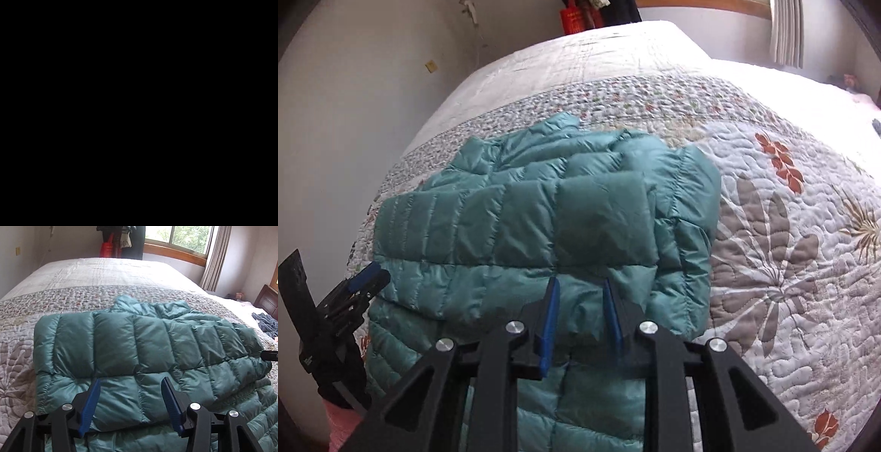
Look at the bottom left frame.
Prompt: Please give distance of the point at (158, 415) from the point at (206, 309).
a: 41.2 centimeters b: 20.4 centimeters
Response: a

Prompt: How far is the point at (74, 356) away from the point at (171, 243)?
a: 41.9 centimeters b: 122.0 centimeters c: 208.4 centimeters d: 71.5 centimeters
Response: c

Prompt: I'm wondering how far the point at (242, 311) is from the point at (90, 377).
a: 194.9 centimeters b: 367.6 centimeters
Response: a

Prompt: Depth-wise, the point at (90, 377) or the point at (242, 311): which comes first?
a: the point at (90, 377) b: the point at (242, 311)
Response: a

